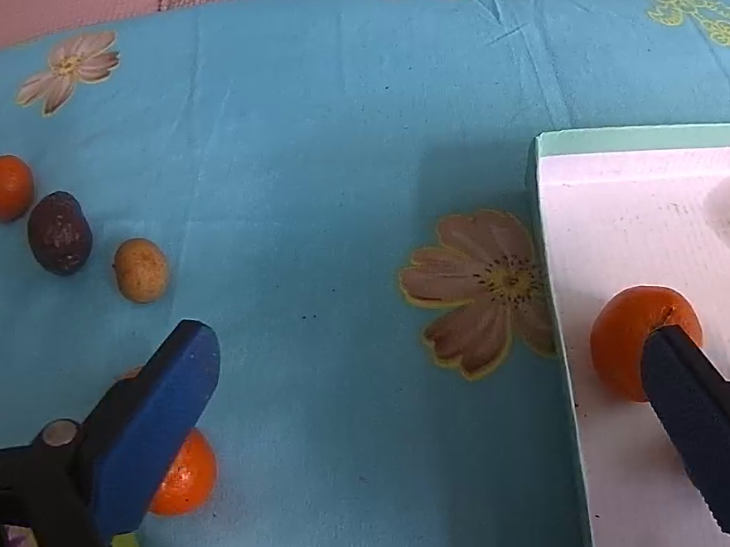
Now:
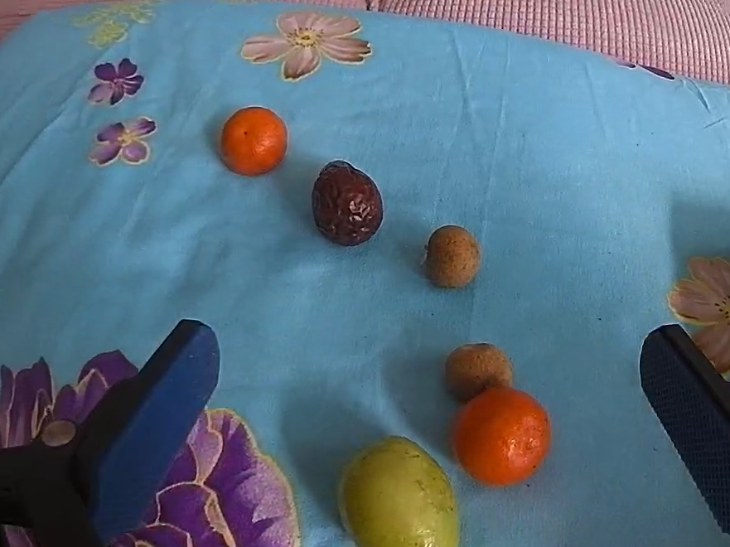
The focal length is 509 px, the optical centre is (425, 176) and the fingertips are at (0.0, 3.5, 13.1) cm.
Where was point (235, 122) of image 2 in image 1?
out of view
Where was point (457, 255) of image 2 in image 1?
[129, 272]
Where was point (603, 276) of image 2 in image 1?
[315, 262]
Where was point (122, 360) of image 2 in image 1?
out of view
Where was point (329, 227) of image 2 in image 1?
[43, 261]
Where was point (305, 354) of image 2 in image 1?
[37, 390]
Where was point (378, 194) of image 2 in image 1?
[80, 219]
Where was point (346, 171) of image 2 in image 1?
[51, 203]
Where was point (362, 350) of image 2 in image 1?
[75, 379]
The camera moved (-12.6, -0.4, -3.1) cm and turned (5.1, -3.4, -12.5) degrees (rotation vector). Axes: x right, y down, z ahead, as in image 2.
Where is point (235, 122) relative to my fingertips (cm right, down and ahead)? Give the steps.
Same point in image 1: out of view, so can't triangulate
Depth by eye ≈ 24.5 cm
Right of the camera ≈ -9.6 cm
Down from the camera ≈ -2.7 cm
From the fingertips = (right, down, depth) - fingertips = (-9.6, -2.7, 24.5) - (0.0, 3.5, 13.1) = (-9.6, -6.2, 11.4) cm
Is that point where the fingertips would close? no
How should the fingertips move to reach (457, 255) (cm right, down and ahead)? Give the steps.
Same point in image 1: (129, 272)
Lens distortion: too large to triangulate
Depth by eye ≈ 20.9 cm
Right of the camera = (x - centre x) · depth / focal length = (457 - 425) · 20.9 / 509 = 1.3 cm
Down from the camera = (y - centre y) · depth / focal length = (255 - 176) · 20.9 / 509 = 3.2 cm
From the fingertips = (right, down, depth) - fingertips = (1.3, 3.2, 20.9) - (0.0, 3.5, 13.1) = (1.3, -0.3, 7.8) cm
Is that point where the fingertips would close? no
